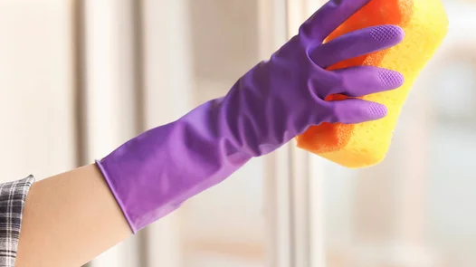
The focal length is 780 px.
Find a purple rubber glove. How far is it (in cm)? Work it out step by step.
Location: (254, 114)
Endpoints: (116, 198), (398, 27)
Apparent size = √((398 − 116)² + (198 − 27)²) = 330 px
Actual size ≈ 29.2 cm
Distance = focal length × actual size / apparent size = 780 × 29.2 / 330 = 69.0 cm
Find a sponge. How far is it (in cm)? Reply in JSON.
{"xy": [398, 58], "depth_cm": 70.1}
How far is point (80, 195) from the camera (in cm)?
66.9
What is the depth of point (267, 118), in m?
0.693
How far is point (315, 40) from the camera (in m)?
0.704
